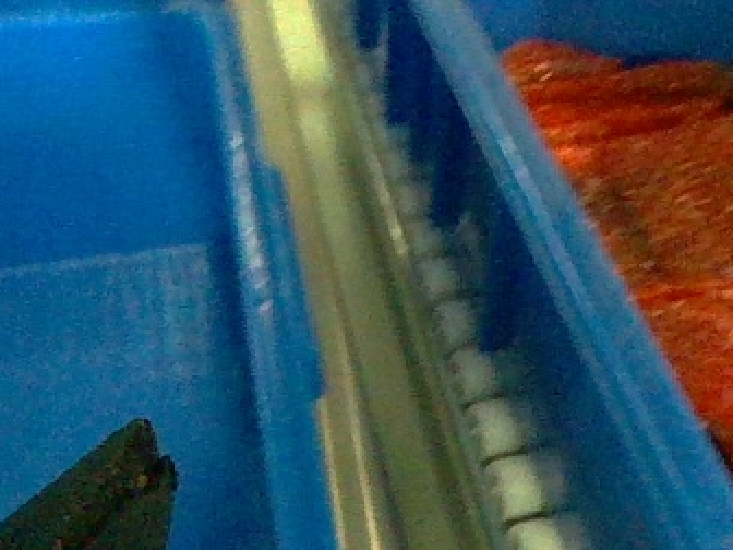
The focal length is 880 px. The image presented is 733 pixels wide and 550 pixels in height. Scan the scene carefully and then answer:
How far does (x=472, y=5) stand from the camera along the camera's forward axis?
1.627 ft

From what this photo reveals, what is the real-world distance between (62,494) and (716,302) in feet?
1.20

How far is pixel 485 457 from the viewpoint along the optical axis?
1.356ft

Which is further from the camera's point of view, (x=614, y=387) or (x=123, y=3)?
(x=123, y=3)

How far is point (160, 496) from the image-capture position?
4.00 inches

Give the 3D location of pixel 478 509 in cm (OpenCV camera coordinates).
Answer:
(5.4, 11.1, 41.5)

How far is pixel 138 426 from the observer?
0.10 meters

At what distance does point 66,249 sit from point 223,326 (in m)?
0.10

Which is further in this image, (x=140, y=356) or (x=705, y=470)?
(x=140, y=356)

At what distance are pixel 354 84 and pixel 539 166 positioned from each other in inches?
11.31

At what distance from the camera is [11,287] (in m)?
0.51

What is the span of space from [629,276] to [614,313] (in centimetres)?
12.9

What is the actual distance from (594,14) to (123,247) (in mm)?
312

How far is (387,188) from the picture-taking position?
0.53 m

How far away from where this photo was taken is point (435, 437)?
0.44 metres

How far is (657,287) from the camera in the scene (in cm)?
40.7

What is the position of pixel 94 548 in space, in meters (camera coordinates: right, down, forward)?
(-0.026, 0.026, 0.087)

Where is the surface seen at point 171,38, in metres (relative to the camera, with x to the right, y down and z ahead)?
(-0.095, -0.117, 0.434)

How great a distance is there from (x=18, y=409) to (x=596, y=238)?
0.999 ft

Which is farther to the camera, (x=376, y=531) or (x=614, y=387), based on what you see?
(x=376, y=531)

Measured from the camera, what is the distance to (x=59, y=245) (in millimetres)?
511
